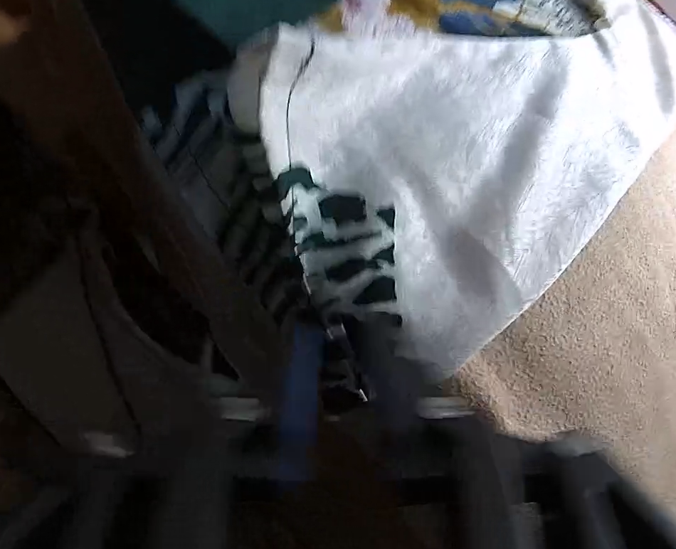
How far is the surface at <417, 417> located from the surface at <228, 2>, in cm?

About 16 cm.

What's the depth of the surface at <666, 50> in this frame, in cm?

About 31 cm.

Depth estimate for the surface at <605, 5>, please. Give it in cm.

About 28 cm.

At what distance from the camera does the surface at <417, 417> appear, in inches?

About 3 in.

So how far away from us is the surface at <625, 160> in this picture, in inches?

About 8 in.

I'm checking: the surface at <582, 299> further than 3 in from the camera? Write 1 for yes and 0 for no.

1

